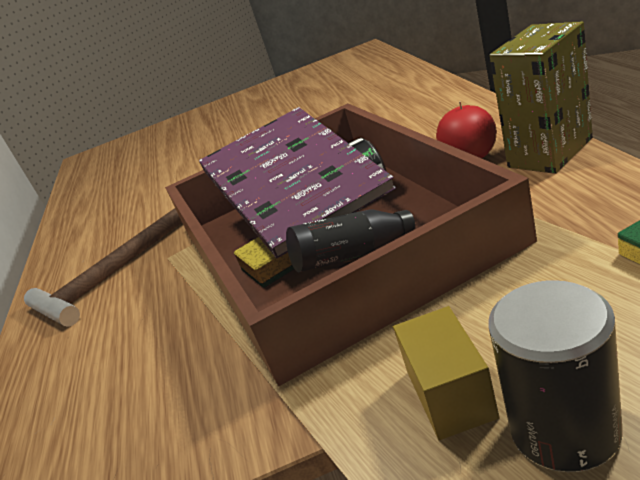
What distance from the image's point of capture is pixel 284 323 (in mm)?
534

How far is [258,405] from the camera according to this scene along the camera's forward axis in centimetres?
54.8

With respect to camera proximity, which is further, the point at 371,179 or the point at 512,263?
the point at 371,179

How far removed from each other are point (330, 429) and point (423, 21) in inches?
141.81

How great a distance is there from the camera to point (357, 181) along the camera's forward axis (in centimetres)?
68.4

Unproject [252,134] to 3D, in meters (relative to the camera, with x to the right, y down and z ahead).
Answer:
(-0.091, -0.142, 0.817)

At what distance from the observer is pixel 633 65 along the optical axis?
3132 mm

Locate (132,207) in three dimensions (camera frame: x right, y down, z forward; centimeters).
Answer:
(-32.2, -5.6, 104.1)

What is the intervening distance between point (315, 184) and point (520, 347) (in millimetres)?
383

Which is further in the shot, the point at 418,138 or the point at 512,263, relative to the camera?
the point at 418,138

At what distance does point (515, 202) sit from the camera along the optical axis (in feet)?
1.94

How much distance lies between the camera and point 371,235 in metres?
0.62

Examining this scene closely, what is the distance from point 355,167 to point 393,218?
0.10m

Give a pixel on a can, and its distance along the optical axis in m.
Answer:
[559, 374], 0.354 m

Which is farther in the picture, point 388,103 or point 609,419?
point 388,103

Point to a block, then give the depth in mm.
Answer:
(447,373), 436 mm

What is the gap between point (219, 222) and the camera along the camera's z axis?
2.878 ft

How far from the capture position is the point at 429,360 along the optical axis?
452 millimetres

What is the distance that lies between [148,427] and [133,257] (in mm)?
352
